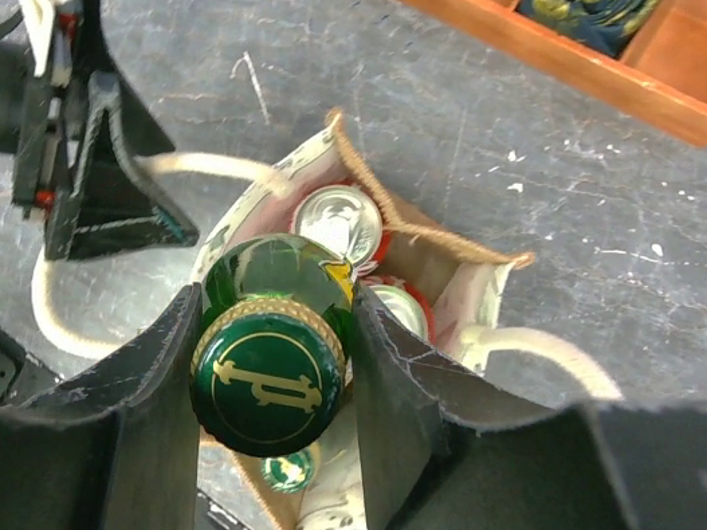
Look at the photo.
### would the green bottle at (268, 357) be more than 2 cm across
Yes

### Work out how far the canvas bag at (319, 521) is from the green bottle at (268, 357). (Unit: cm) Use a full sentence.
The segment joining the canvas bag at (319, 521) and the green bottle at (268, 357) has a length of 21.8 cm.

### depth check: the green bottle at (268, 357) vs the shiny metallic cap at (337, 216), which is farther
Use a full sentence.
Of the pair the green bottle at (268, 357) and the shiny metallic cap at (337, 216), the one farther out is the shiny metallic cap.

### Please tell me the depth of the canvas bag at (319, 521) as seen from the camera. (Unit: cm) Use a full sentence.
From where the picture was taken, the canvas bag at (319, 521) is about 28.3 cm away.

